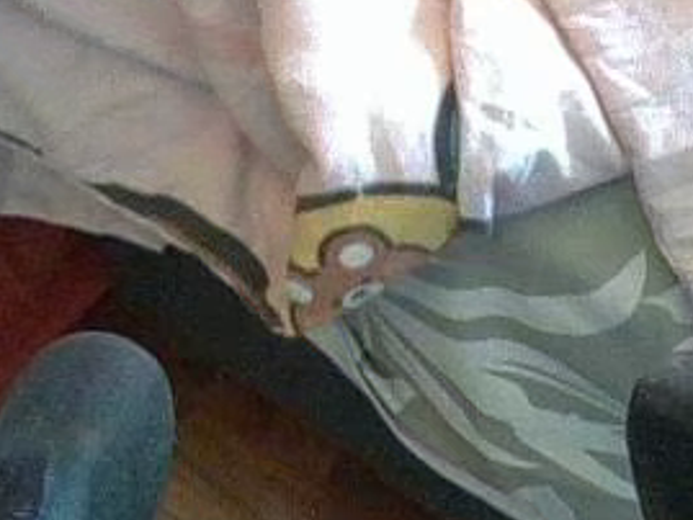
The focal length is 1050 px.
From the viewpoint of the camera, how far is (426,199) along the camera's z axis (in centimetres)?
27.1

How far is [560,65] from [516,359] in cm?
12.0

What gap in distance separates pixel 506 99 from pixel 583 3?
32 mm

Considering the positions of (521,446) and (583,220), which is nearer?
(583,220)

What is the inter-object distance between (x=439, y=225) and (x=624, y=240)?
6.2 centimetres

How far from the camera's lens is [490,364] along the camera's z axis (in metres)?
0.36

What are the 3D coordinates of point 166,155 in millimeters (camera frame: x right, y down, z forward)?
(-52, -29, 295)

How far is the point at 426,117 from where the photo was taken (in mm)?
264

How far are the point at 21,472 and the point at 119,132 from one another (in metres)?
0.23

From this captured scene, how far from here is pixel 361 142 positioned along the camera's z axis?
26.2 cm

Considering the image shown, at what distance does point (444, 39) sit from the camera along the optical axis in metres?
0.26

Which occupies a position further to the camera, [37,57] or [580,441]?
[580,441]

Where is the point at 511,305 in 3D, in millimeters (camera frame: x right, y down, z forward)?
(53, 15, 336)

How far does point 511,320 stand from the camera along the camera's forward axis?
34.2 centimetres

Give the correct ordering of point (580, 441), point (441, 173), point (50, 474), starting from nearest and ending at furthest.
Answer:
point (50, 474) < point (441, 173) < point (580, 441)

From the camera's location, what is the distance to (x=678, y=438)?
93 mm

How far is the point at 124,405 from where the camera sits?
8.7cm

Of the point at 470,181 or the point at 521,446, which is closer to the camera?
the point at 470,181

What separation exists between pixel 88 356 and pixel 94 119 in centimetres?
21.2

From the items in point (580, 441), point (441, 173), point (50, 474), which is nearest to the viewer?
point (50, 474)

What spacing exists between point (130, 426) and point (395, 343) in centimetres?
30.7

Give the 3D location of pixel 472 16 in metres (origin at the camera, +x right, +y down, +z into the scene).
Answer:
(0.031, -0.061, 0.263)

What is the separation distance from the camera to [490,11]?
26.5 cm
